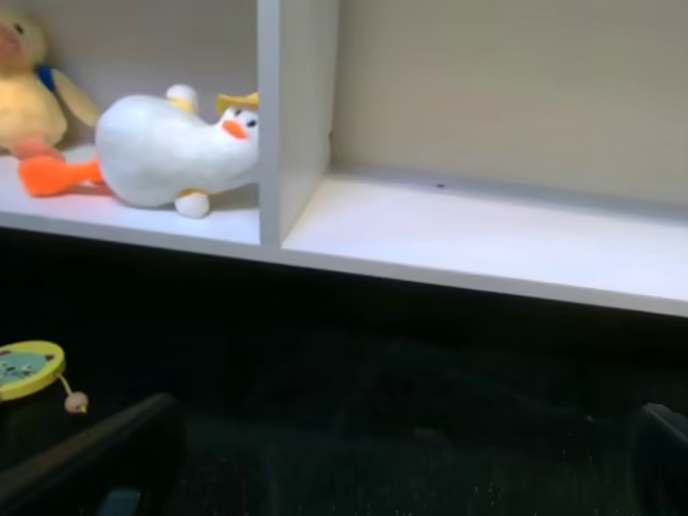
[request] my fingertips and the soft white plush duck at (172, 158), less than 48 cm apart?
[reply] Yes.
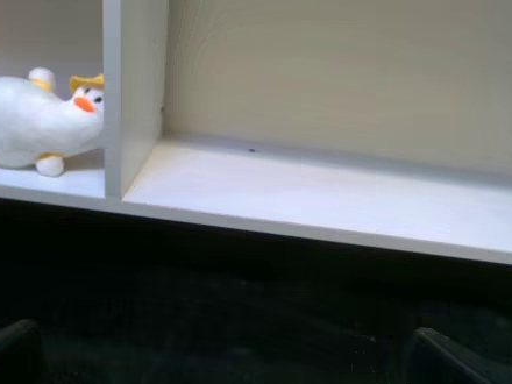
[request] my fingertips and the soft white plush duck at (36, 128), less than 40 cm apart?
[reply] Yes.
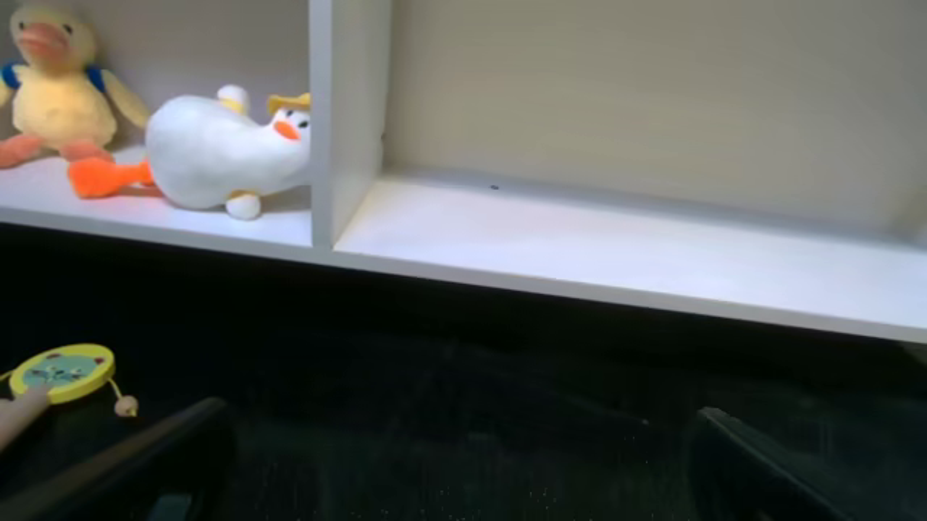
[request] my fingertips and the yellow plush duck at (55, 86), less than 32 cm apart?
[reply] No.
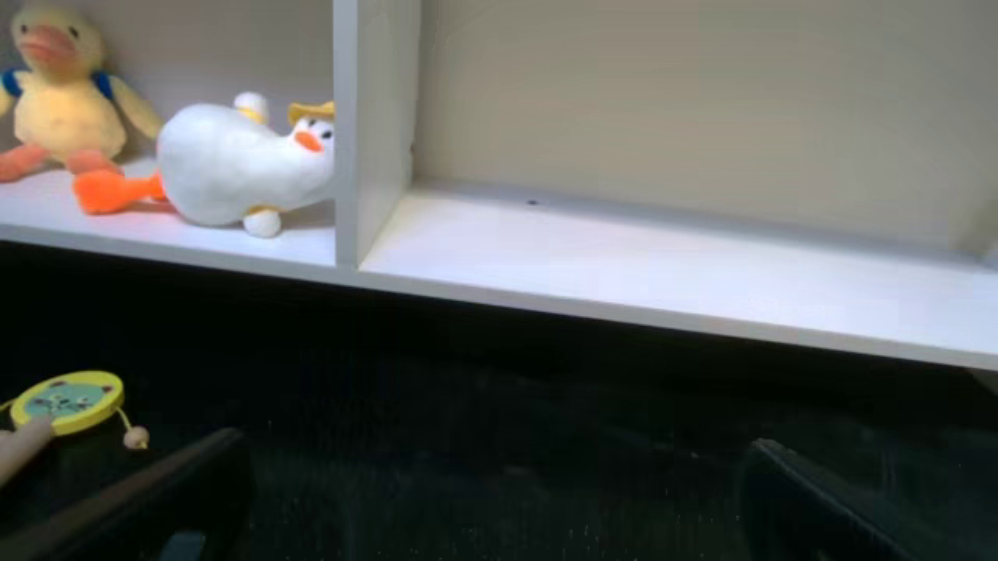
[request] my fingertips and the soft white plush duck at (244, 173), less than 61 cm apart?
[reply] Yes.
